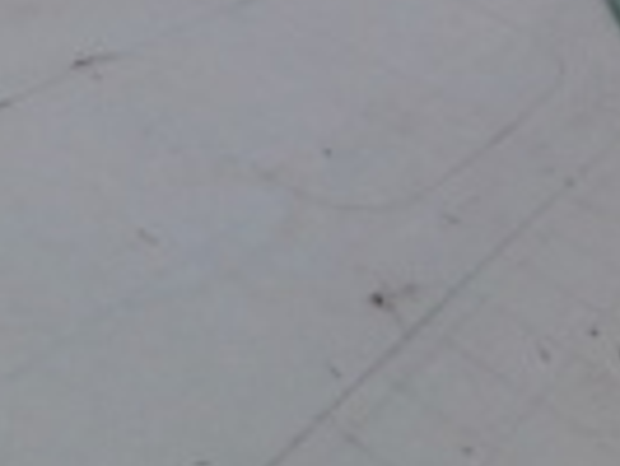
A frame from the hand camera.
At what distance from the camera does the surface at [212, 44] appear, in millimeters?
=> 316
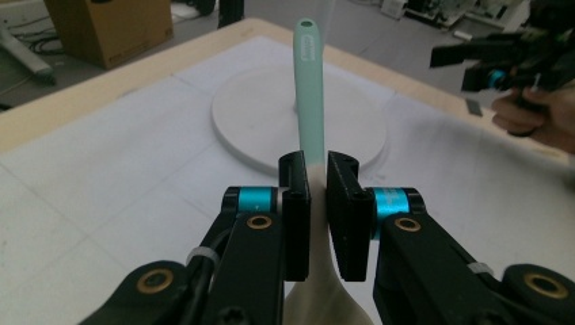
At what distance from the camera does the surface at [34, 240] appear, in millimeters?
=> 211
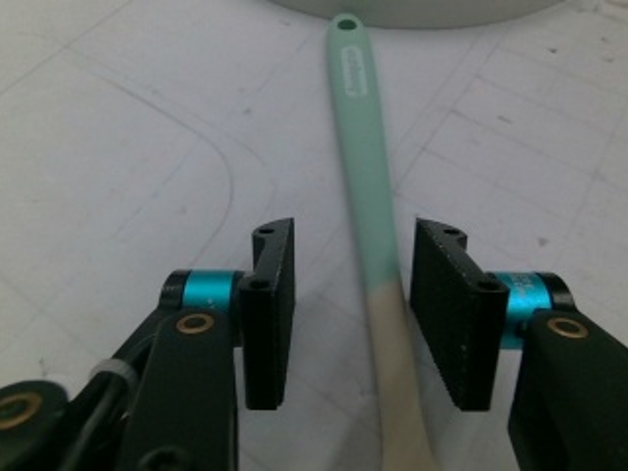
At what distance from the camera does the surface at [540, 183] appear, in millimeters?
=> 126
